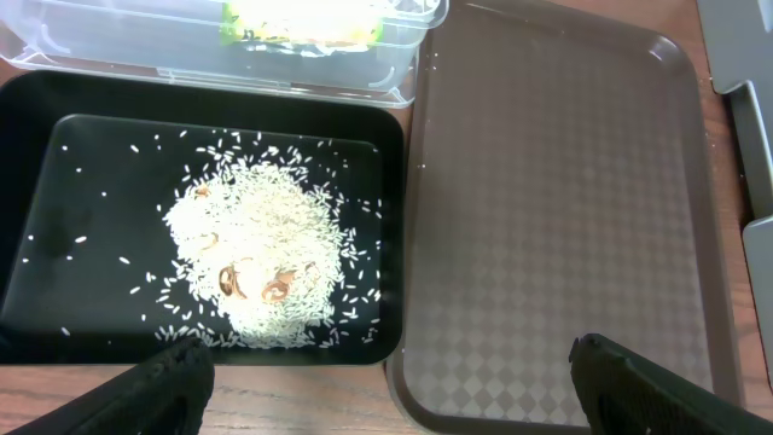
1. Tell me how to nudge the arm so it's aiming right at the black tray at (94, 115).
22.5 cm to the left, 1.3 cm up
2. how far ahead along the gripper direction is the black tray at (94, 115)
22.8 cm
